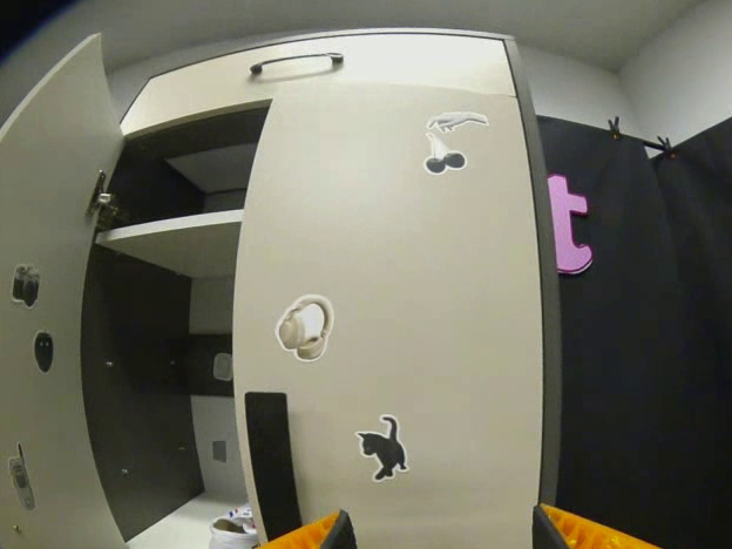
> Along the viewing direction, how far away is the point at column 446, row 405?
26.5 cm
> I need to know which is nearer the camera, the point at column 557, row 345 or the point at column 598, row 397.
The point at column 557, row 345
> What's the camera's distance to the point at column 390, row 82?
36.2 cm
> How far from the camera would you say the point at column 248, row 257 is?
29.7 cm
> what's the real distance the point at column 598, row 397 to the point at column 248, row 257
77.7 cm
